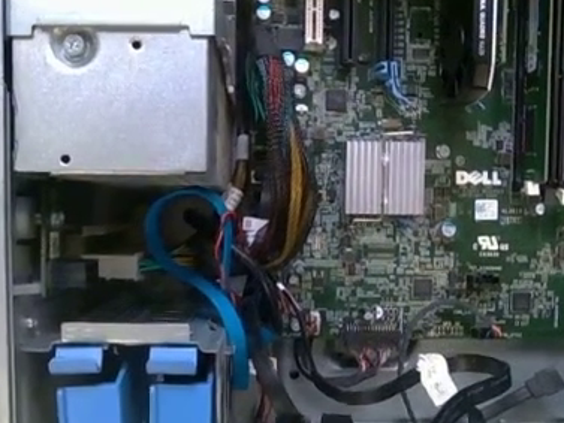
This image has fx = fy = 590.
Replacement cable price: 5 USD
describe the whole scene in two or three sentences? An open computer case is seen from above, with a green circuit board on the right carrying a silver heatsink and several slots. A metal box fills the upper left, with two bright blue plastic parts below it. Bundles of colored wires, a flat blue cable and black cables run through the middle and along the bottom.
For this image, is the camera closer to the spot at pixel (124, 416) or not, when compared with the finned heatsink at pixel (383, 177)? Reply YES or NO. YES
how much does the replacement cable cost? 5 USD
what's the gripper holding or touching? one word Nothing
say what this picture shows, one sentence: It shows the inside of an open computer case, with a green circuit board, bundled cables and a metal box at the upper left.
